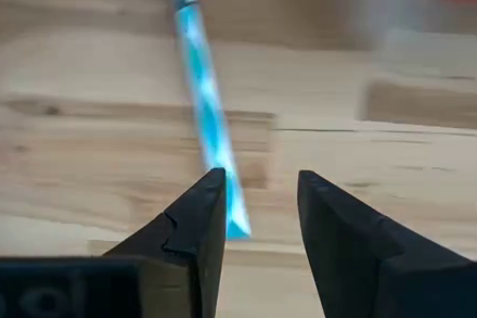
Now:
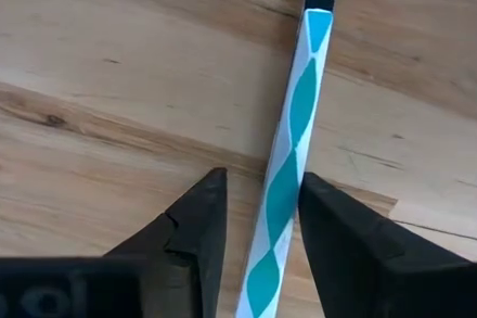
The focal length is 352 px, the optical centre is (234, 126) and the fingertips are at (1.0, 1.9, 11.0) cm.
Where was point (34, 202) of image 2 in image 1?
[55, 168]
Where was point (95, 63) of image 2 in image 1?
[69, 71]
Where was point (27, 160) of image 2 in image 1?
[44, 139]
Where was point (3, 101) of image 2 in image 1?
[22, 105]
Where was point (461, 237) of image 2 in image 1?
[330, 131]
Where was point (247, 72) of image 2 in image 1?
[156, 54]
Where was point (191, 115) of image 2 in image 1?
[132, 88]
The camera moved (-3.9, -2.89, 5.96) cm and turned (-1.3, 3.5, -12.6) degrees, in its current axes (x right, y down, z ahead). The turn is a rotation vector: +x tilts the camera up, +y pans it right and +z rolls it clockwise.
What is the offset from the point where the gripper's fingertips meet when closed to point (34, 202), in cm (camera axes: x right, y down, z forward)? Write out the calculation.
Match in image 1: (55, 168)
Lens distortion: small
With the camera's turn undone = (55, 168) rotated by (1.3, -3.5, 12.6) degrees = (23, 118)
Parallax in y = 118 - 202 = -84 px
Pixels from centre = 118 - 126 = -8 px
Depth = (focal length · move down - pixels from centre · move ahead) / parallax = (352 · (-2.89) - (-8) · 5.96) / (-84) = (-1017.28 - (-47.68)) / (-84) = -969.6 / (-84) = 11.5 cm
Right of the camera = (x - centre x) · depth / focal length = (34 - 234) · 11.5 / 352 = -6.5 cm
Down from the camera = (y - centre y) · depth / focal length = (202 - 126) · 11.5 / 352 = 2.5 cm
From the fingertips = (right, down, depth) - fingertips = (-6.5, 2.5, 11.5) - (1.0, 1.9, 11.0) = (-7.5, 0.6, 0.5) cm
Between the fingers? no
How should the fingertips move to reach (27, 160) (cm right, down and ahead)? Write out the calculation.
Match in image 1: (44, 139)
Lens distortion: small
With the camera's turn undone = (44, 139) rotated by (1.3, -3.5, 12.6) degrees = (18, 86)
Parallax in y = 86 - 160 = -74 px
Pixels from centre = 86 - 126 = -40 px
Depth = (focal length · move down - pixels from centre · move ahead) / parallax = (352 · (-2.89) - (-40) · 5.96) / (-74) = (-1017.28 - (-238.4)) / (-74) = -778.88 / (-74) = 10.5 cm
Right of the camera = (x - centre x) · depth / focal length = (27 - 234) · 10.5 / 352 = -6.2 cm
Down from the camera = (y - centre y) · depth / focal length = (160 - 126) · 10.5 / 352 = 1.0 cm
From the fingertips = (right, down, depth) - fingertips = (-6.2, 1.0, 10.5) - (1.0, 1.9, 11.0) = (-7.2, -0.9, -0.5) cm
Between the fingers? no
